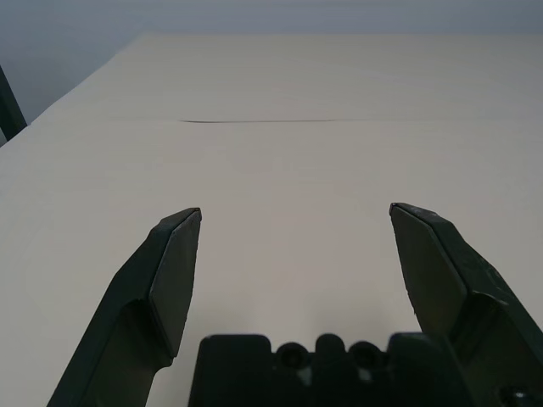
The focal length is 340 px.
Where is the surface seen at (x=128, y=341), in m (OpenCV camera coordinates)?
(-0.032, 0.031, 0.073)

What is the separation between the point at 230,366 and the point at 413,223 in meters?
0.070

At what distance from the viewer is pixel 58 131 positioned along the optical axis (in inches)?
14.59

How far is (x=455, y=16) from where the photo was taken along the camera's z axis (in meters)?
0.762

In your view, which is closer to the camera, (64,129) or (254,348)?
(254,348)

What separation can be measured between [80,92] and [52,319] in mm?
392

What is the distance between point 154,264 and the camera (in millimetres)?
84

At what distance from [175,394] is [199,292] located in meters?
0.059

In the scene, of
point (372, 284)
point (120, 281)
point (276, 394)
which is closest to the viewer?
point (276, 394)

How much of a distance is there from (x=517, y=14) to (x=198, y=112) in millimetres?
791

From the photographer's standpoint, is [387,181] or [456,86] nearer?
[387,181]

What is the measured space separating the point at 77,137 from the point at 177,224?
0.325 meters

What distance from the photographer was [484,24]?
76.7 cm

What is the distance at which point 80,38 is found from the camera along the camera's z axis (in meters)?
0.892

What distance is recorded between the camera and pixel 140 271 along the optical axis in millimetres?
82

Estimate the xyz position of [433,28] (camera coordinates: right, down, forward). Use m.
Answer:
(0.381, -0.408, 0.776)

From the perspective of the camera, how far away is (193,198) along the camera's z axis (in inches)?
10.87

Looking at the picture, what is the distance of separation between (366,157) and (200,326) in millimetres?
234

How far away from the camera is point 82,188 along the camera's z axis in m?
0.284

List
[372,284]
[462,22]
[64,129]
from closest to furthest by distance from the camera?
[372,284], [64,129], [462,22]

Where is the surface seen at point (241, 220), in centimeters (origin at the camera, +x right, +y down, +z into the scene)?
(-2.3, 1.4, 25.5)

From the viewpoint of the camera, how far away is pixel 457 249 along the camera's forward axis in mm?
85

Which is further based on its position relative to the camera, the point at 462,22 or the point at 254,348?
the point at 462,22
